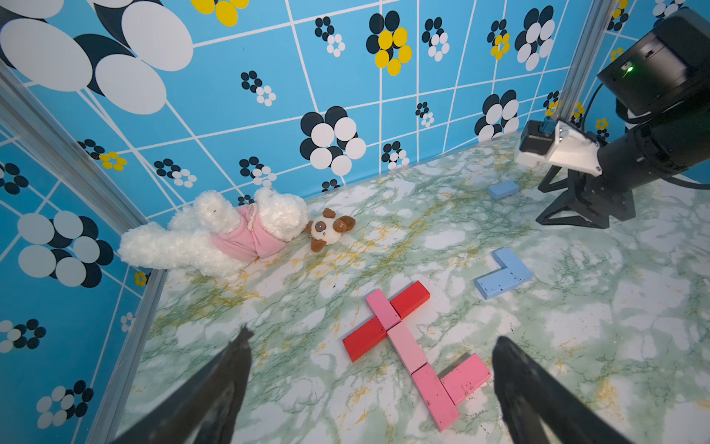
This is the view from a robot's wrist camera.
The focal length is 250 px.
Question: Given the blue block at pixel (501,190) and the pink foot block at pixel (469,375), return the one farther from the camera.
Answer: the blue block

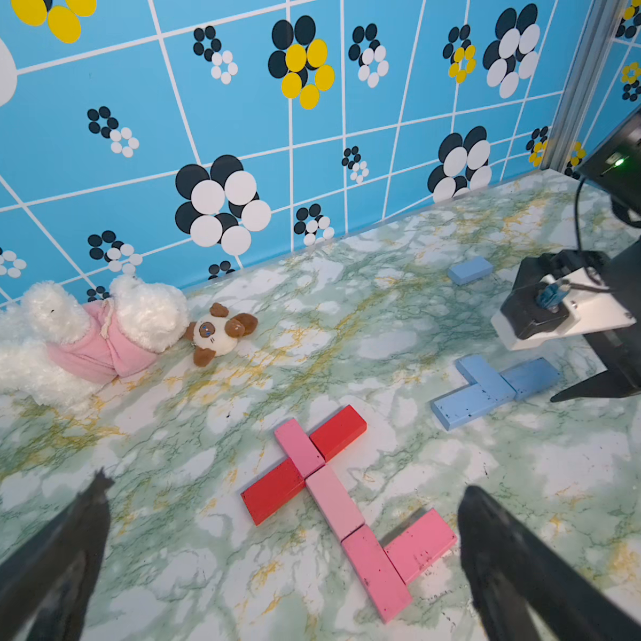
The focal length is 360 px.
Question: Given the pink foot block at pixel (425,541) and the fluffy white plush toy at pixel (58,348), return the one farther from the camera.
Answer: the fluffy white plush toy

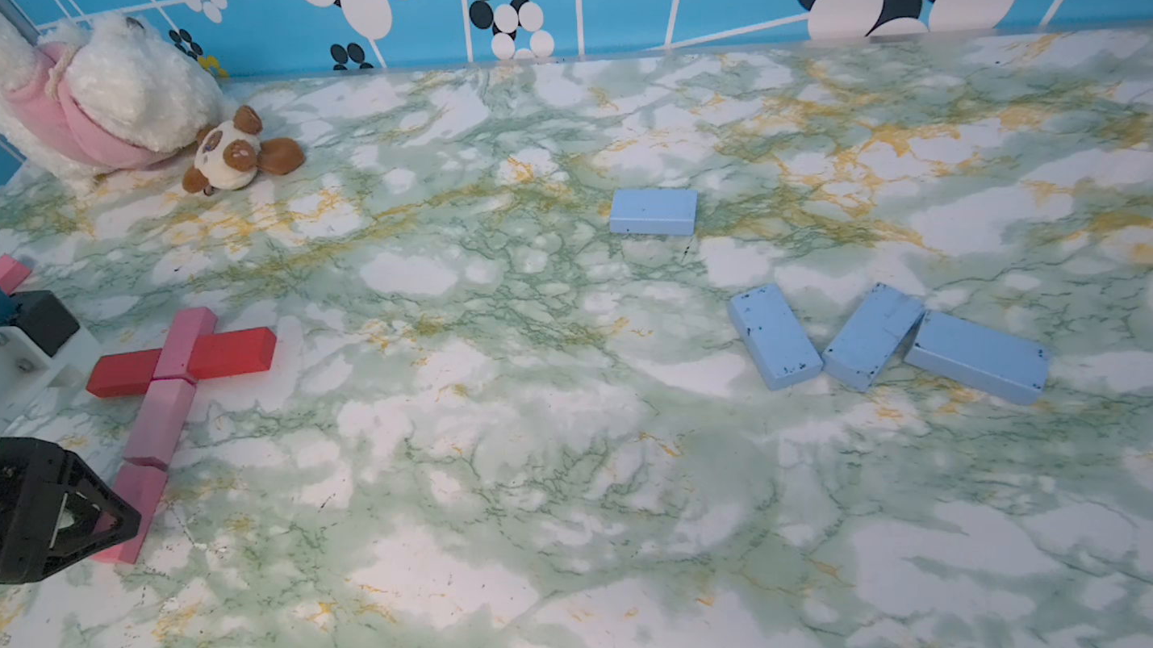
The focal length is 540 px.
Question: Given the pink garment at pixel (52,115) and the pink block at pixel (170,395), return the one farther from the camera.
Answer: the pink garment

